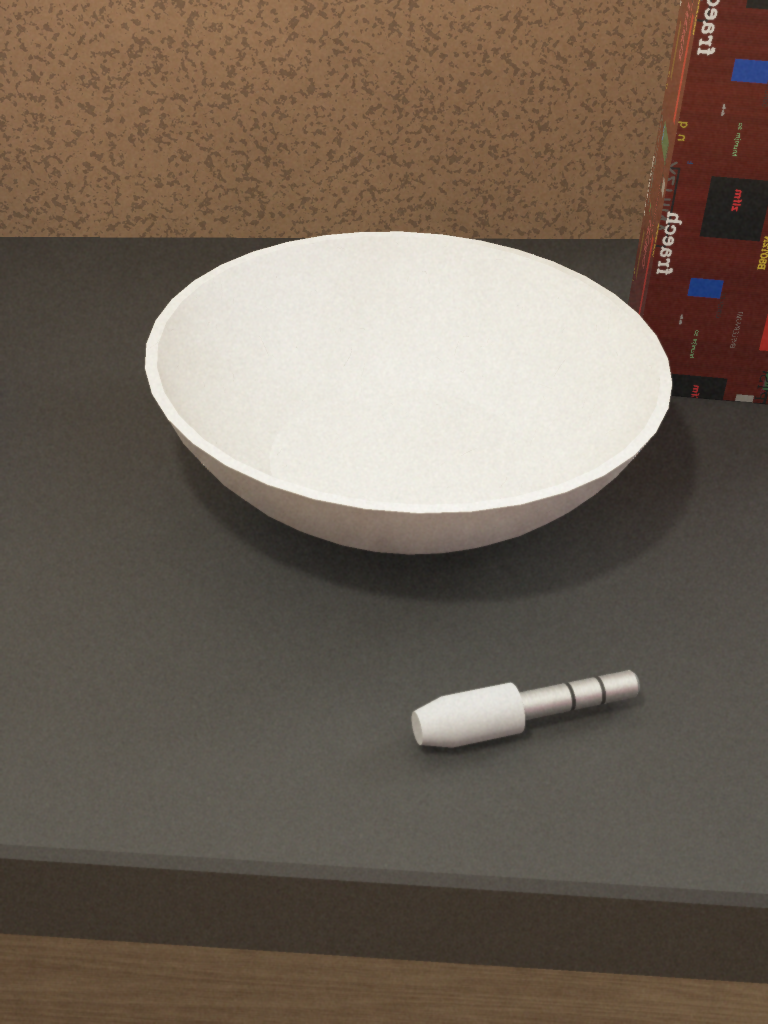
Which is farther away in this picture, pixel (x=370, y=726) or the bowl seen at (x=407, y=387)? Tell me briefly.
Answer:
the bowl seen at (x=407, y=387)
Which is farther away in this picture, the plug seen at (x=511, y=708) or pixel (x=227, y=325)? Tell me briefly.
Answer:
pixel (x=227, y=325)
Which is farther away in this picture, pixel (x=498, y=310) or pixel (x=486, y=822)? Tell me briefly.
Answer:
pixel (x=498, y=310)
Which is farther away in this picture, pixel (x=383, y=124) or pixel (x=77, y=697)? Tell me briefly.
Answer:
pixel (x=383, y=124)
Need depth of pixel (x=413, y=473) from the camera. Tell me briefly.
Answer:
Maybe 38.5 cm.
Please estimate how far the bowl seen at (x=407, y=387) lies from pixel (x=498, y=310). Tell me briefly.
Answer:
Close to 3.6 cm.
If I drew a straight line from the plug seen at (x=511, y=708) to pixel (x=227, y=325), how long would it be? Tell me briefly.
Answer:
About 15.1 cm.
